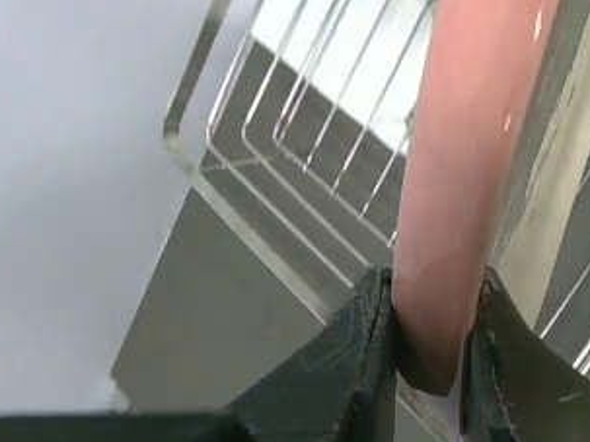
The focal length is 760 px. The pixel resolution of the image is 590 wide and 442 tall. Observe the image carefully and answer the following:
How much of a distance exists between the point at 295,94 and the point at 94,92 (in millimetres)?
142

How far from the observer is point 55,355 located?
2.354 feet

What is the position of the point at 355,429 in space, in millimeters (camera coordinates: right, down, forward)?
(6, 21, 77)

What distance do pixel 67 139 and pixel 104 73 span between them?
0.184ft

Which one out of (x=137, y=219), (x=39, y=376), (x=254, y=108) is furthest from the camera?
(x=39, y=376)

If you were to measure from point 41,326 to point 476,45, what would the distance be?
2.128 feet

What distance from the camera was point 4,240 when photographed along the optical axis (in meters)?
0.60

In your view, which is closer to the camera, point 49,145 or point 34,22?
point 34,22

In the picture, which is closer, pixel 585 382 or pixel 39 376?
pixel 585 382

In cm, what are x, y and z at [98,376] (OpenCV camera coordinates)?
(-18.4, 14.8, 77.4)

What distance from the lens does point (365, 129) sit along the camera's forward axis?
0.54 meters

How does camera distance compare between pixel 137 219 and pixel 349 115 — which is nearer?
pixel 349 115

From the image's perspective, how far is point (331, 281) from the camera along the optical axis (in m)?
0.57

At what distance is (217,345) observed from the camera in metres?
0.67

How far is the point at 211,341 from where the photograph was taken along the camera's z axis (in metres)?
0.67

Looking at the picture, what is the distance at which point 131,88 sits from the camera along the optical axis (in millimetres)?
583

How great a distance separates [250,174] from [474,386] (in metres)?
0.54

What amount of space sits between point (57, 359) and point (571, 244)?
0.48m

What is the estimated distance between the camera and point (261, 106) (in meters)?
0.62

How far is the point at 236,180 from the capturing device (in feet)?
2.11

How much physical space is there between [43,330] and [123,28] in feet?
0.92

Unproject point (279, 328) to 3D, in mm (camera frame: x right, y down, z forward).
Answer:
(-11, 84, 616)

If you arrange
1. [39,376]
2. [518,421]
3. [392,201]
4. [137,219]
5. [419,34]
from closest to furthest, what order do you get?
[518,421]
[419,34]
[392,201]
[137,219]
[39,376]
